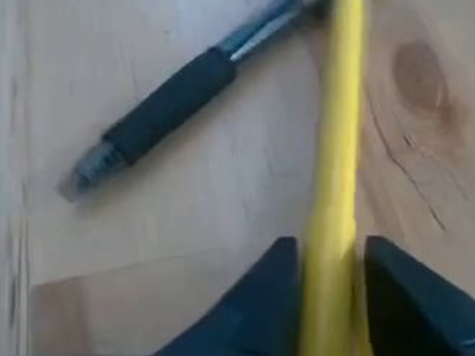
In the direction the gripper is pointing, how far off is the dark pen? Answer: Still 0.6 cm.
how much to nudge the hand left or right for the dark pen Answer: Estimate: 2.9 cm to the left.
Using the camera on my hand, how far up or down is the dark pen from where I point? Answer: Go 3.9 cm up.
